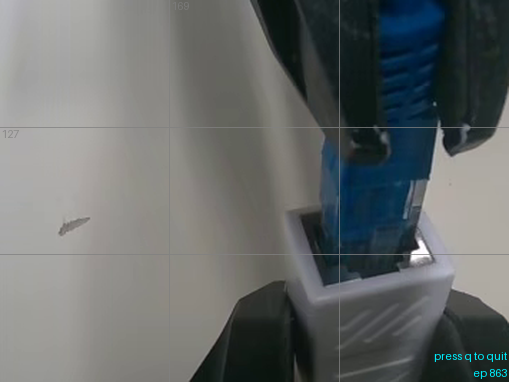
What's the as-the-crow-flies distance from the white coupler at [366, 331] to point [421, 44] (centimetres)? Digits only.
4.0
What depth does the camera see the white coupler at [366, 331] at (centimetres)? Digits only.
7.7
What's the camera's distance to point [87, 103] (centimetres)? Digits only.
14.3
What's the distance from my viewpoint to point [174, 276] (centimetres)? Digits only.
11.5
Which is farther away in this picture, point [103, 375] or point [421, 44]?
point [103, 375]
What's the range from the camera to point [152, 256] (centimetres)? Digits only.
11.8
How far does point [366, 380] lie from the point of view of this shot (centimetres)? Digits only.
8.4
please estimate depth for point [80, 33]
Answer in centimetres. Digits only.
15.7
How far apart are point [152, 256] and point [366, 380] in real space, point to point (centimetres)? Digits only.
5.3
